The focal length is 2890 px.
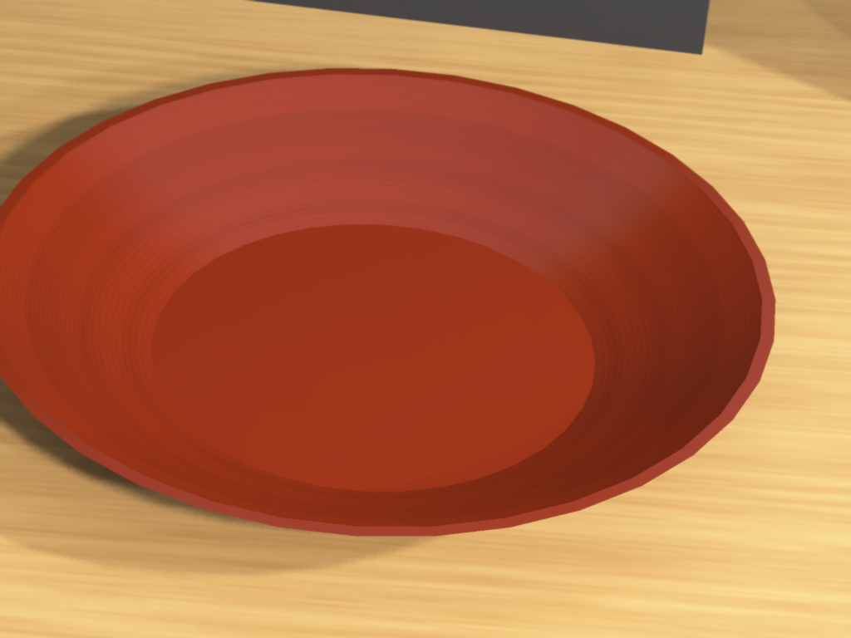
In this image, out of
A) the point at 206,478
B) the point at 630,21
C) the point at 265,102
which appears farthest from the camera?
the point at 630,21

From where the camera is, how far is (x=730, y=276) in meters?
0.65

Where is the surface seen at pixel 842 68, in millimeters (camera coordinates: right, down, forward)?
(111, -67, 769)

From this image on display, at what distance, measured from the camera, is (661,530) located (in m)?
0.61

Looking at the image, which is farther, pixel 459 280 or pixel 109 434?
pixel 459 280

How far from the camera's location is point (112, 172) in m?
0.68

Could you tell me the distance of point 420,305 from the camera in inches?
26.25

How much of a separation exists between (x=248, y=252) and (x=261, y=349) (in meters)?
0.04

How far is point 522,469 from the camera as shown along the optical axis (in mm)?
617

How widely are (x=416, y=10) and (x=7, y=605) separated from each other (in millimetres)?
253

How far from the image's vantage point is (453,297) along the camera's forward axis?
2.197 feet

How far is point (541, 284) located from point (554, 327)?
17mm

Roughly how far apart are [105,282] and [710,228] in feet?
0.46

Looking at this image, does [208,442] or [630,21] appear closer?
[208,442]

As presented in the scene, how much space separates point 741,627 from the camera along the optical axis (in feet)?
1.93

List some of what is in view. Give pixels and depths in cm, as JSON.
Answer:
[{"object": "plate", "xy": [378, 302], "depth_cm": 66.7}]

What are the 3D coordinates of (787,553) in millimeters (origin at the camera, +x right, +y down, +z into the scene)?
(76, 49, 608)

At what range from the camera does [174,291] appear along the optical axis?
2.186ft
